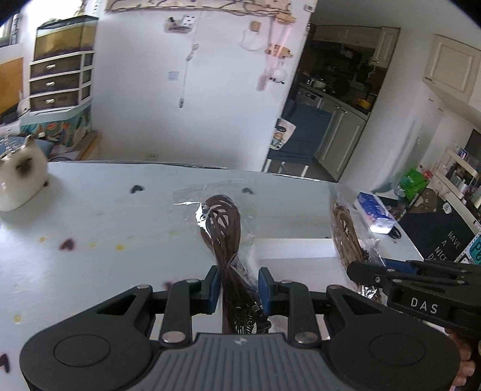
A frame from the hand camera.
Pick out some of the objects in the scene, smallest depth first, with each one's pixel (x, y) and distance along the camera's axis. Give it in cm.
white box: [315, 263]; 40.9 cm
blue and white box: [377, 217]; 51.9 cm
blue chair: [311, 123]; 142.0 cm
white kitchen cabinet: [344, 131]; 212.3 cm
cooking pot: [319, 84]; 255.2 cm

